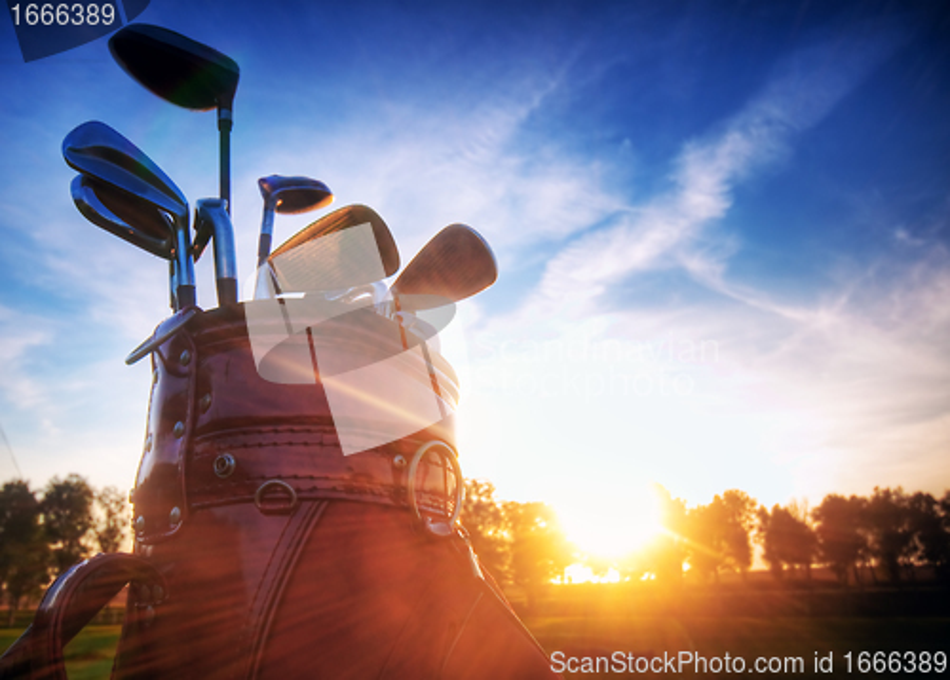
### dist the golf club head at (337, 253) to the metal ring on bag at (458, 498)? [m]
About 0.186 m apart.

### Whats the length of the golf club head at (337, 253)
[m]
I'd put the golf club head at (337, 253) at 0.086 m.

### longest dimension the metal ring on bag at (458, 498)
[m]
0.055 m.

